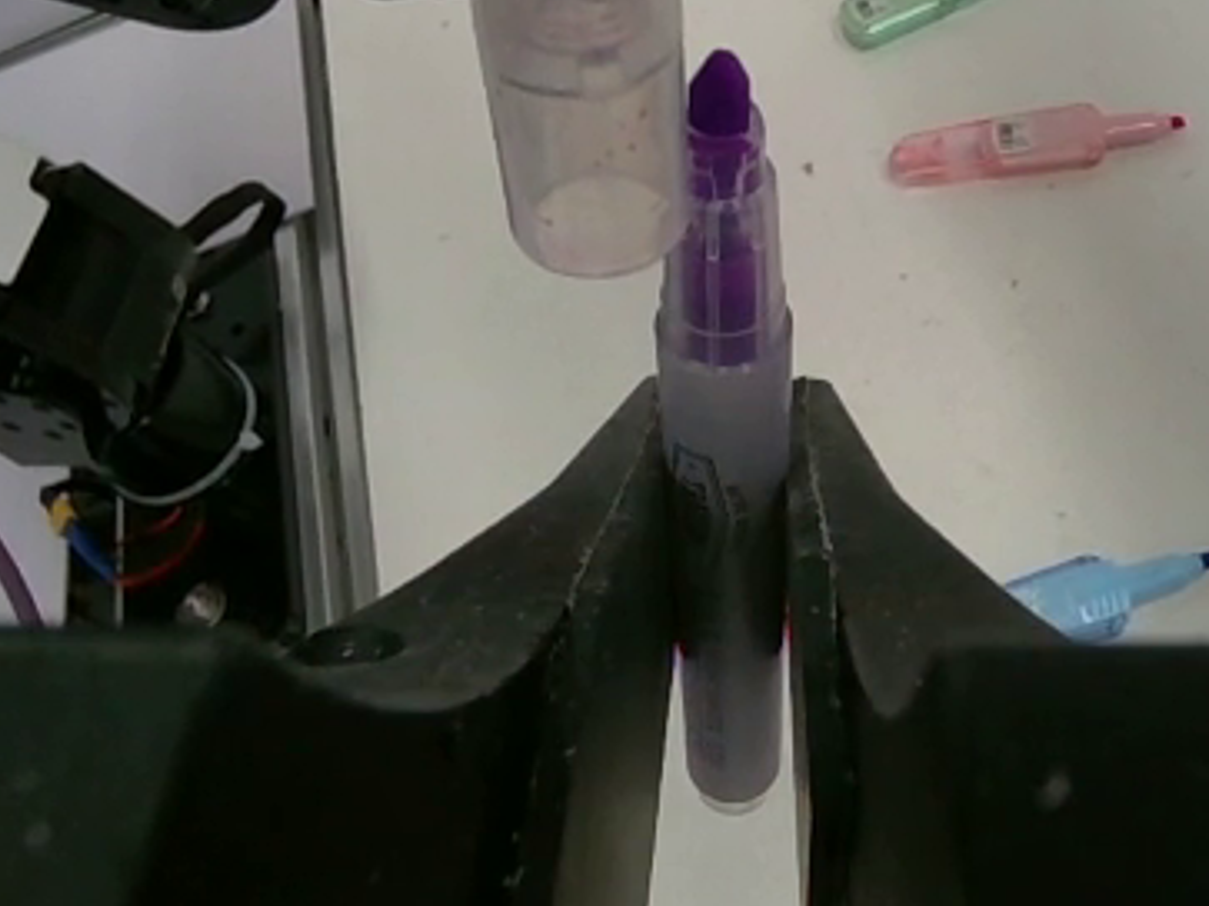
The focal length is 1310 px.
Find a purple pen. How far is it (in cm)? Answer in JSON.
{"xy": [721, 294], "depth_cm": 10.1}
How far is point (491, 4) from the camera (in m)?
0.071
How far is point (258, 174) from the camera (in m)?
0.626
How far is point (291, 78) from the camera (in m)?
0.659
